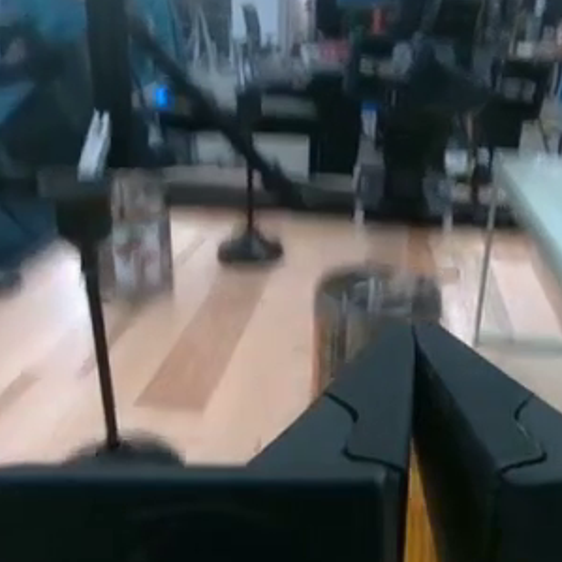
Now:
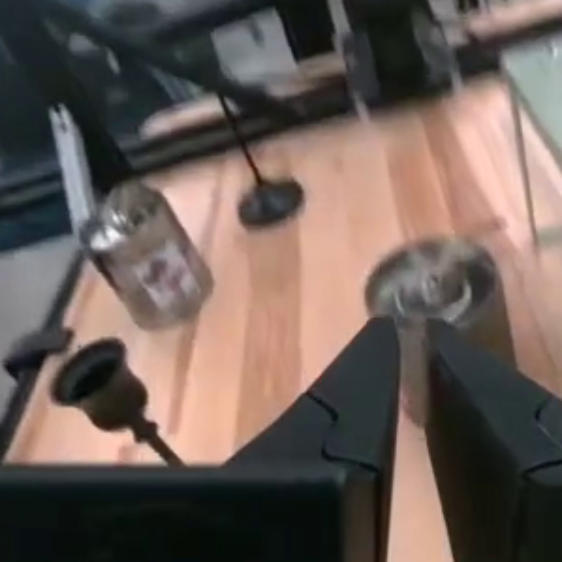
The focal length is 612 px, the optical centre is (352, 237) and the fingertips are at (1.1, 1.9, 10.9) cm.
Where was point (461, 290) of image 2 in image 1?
[403, 304]
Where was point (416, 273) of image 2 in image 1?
[367, 282]
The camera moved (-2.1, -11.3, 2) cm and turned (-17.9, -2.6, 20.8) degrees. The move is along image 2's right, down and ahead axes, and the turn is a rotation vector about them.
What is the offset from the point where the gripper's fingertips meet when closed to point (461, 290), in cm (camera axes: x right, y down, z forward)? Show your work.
In image 1: (403, 304)
Lens distortion: small
Corrected for the turn = (403, 304) rotated by (17.9, 2.6, -20.8) degrees = (418, 86)
Disparity in y = 86 − 290 = -204 px
Pixels from centre = 86 − 237 = -151 px
Depth = (focal length × move down − pixels from centre × move ahead) ÷ disparity = (612 × (-11.3) − (-151) × 2) ÷ (-204) = (-6915.6 − (-302)) ÷ (-204) = -6613.6 ÷ (-204) = 32.4 cm
Right of the camera = (x − centre x) × depth ÷ focal length = (461 − 352) × 32.4 ÷ 612 = 5.8 cm
Down from the camera = (y − centre y) × depth ÷ focal length = (290 − 237) × 32.4 ÷ 612 = 2.8 cm
From the fingertips = (right, down, depth) − fingertips = (5.8, 2.8, 32.4) − (1.1, 1.9, 10.9) = (4.7, 0.9, 21.5) cm
Is that point where the fingertips would close? no
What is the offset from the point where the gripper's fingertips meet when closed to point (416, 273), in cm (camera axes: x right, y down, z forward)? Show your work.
In image 1: (367, 282)
Lens distortion: small
Corrected for the turn = (367, 282) rotated by (17.9, 2.6, -20.8) degrees = (375, 78)
Disparity in y = 78 − 273 = -195 px
Pixels from centre = 78 − 237 = -159 px
Depth = (focal length × move down − pixels from centre × move ahead) ÷ disparity = (612 × (-11.3) − (-159) × 2) ÷ (-195) = (-6915.6 − (-318)) ÷ (-195) = -6597.6 ÷ (-195) = 33.8 cm
Right of the camera = (x − centre x) × depth ÷ focal length = (416 − 352) × 33.8 ÷ 612 = 3.5 cm
Down from the camera = (y − centre y) × depth ÷ focal length = (273 − 237) × 33.8 ÷ 612 = 2.0 cm
From the fingertips = (right, down, depth) − fingertips = (3.5, 2.0, 33.8) − (1.1, 1.9, 10.9) = (2.4, 0.1, 22.9) cm
Is that point where the fingertips would close? no
